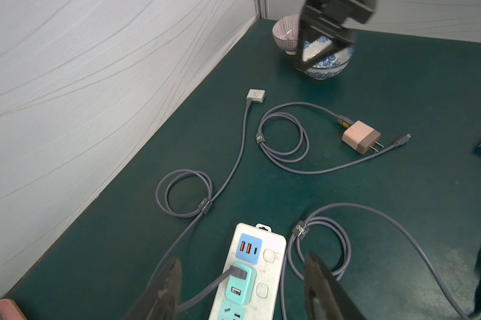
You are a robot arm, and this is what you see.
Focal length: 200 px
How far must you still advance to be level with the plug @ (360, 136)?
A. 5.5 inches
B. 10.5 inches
B.
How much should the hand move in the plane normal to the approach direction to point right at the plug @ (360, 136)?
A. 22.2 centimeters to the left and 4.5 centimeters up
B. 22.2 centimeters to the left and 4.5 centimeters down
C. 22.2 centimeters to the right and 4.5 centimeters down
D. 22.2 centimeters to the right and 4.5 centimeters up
C.
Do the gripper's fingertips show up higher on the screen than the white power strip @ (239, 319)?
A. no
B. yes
B.
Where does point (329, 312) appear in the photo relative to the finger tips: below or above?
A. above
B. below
B.
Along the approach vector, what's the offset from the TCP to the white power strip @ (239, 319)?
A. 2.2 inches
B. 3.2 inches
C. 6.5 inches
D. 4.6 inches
B.
